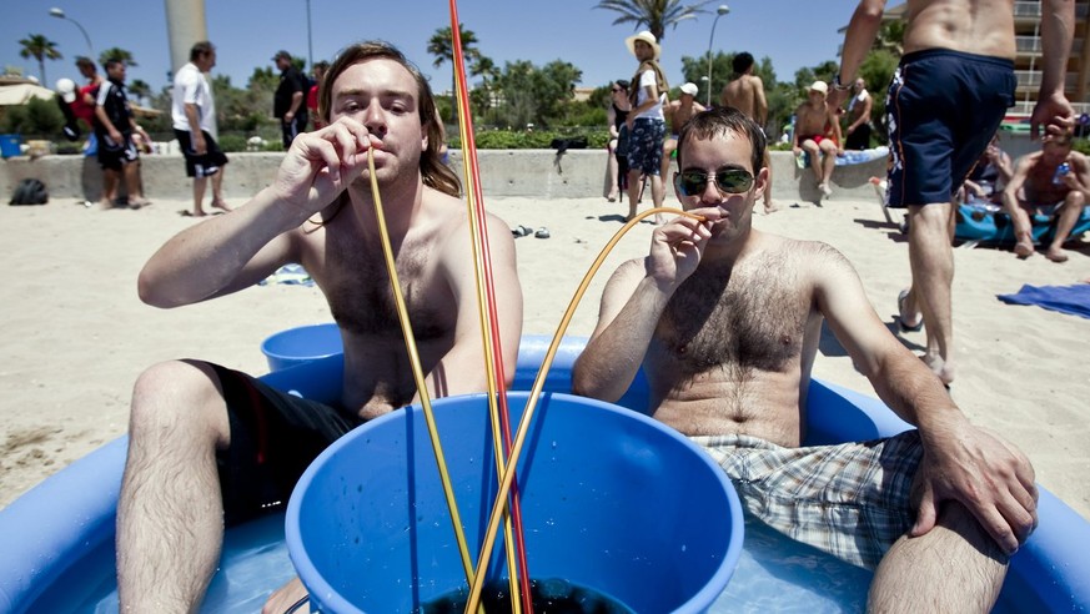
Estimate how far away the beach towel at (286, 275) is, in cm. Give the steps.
Endpoints: (258, 284), (313, 284)
Real size ≈ 37.9 cm
Size in the image = 313 - 258 = 55 px
Focal length ≈ 680 px
Distance from the camera = focal length × real size / size in the image = 680 × 37.9 / 55 = 468.6 cm
